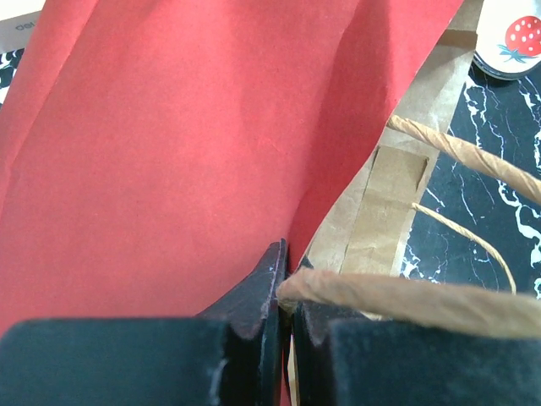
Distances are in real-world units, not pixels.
The estimated distance from pixel (447, 255) to pixel (538, 96) is 20.0 cm.
The distance from the camera to pixel (474, 272) comes out to 35.6 cm.
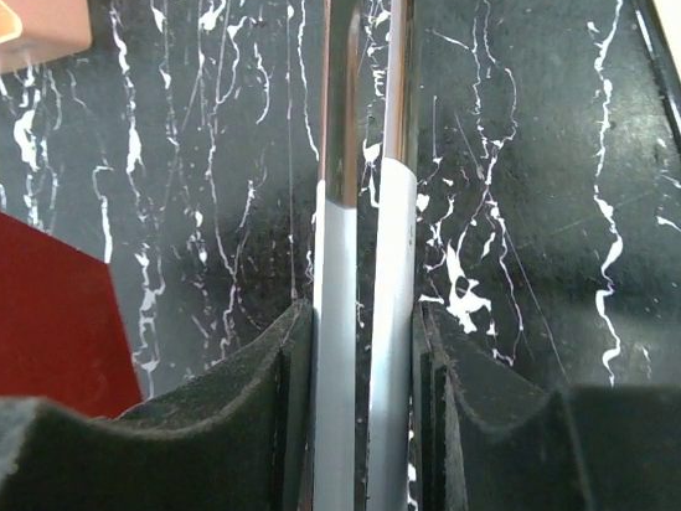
The estimated distance from pixel (471, 184) to pixel (505, 386) is 15.1 cm.
The distance from the camera to pixel (516, 497) comes out to 5.2 cm.
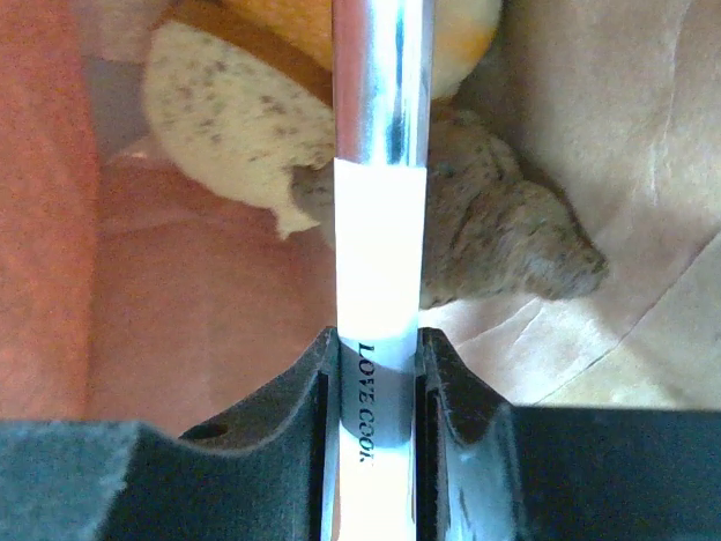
The estimated distance from pixel (500, 179) to pixel (380, 379) is 10.6 cm.
The distance from the camera to pixel (402, 273) comes out to 11.1 cm.
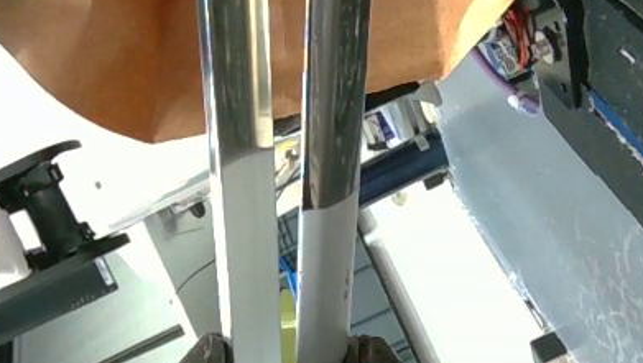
The estimated distance from pixel (324, 349) to pixel (53, 257) is 46.6 cm.
The distance from the camera to pixel (86, 335) comes out to 360.5 cm.
